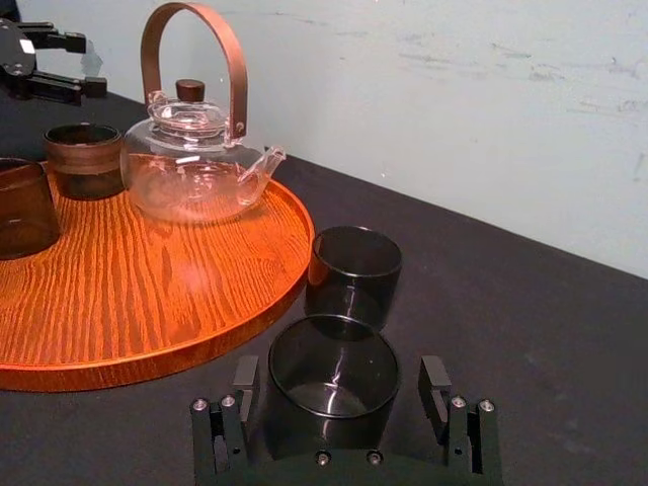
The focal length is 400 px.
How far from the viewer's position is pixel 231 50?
1.060ft

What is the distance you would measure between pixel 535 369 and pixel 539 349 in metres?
0.024

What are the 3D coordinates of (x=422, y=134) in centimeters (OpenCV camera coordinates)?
(11.9, -14.2, 48.9)

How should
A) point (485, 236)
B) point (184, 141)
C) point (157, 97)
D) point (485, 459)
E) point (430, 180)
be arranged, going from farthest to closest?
point (430, 180)
point (485, 236)
point (157, 97)
point (184, 141)
point (485, 459)

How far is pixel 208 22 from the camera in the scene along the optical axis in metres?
0.319

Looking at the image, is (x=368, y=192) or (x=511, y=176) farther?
(x=368, y=192)

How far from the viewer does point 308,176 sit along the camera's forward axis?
0.534 m

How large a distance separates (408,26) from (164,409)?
1.473 ft

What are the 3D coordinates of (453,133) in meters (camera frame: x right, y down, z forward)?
(0.150, -0.137, 0.470)

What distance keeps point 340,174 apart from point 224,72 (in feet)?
0.821

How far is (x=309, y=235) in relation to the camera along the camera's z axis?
15.06 inches

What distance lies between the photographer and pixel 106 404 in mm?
224

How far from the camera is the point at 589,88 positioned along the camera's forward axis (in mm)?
384

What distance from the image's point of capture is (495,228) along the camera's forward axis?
46.6 cm

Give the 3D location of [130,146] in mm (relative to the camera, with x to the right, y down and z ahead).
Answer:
(-182, -96, 368)

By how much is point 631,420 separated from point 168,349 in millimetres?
296

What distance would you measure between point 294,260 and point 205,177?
0.110 meters

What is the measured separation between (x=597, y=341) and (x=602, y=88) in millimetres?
242

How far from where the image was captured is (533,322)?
1.077 feet

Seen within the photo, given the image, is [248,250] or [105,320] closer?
[105,320]

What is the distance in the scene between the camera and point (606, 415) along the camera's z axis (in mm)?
256

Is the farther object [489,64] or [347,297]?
[489,64]

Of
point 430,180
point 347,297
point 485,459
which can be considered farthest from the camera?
point 430,180
